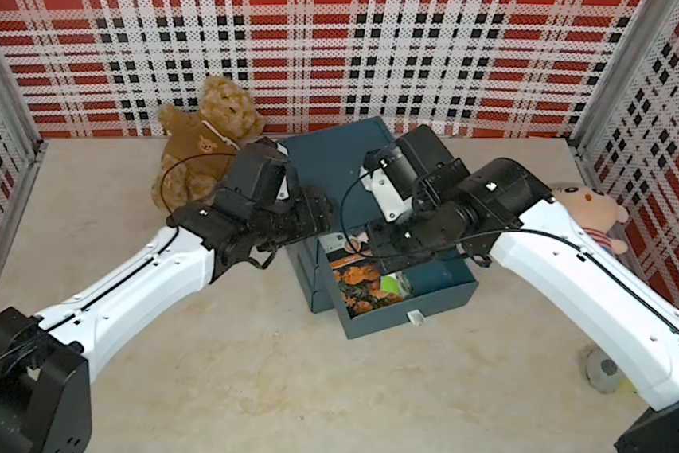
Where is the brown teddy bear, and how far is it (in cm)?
(202, 143), 112.0 cm
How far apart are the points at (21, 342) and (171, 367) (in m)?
0.453
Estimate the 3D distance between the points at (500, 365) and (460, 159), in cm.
46.9
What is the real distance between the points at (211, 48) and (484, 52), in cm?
53.2
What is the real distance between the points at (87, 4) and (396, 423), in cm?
87.2
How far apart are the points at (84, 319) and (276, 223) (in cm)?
29.1
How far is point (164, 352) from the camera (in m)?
0.935
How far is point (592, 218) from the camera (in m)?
1.024
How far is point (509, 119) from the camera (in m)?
1.251
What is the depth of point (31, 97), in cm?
120.5
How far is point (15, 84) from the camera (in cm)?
117.5
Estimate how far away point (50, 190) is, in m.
1.168
